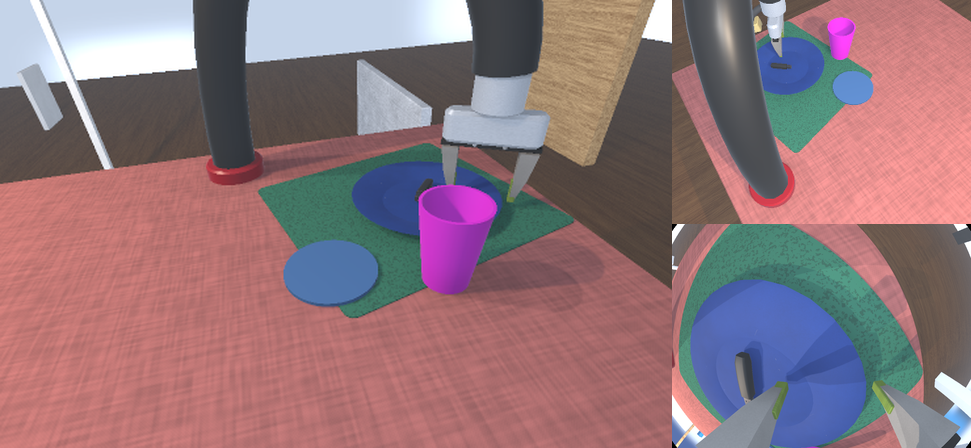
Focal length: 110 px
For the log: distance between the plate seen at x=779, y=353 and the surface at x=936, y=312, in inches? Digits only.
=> 56.3
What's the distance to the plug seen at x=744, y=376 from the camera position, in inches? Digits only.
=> 2.7
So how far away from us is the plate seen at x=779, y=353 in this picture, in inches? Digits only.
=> 3.0
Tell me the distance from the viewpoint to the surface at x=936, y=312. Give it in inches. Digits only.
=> 29.0
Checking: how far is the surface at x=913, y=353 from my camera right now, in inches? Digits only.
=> 3.3
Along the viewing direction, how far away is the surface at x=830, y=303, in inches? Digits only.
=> 2.9
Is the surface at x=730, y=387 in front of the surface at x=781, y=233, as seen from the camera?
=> no
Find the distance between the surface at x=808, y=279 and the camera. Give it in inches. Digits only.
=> 2.8
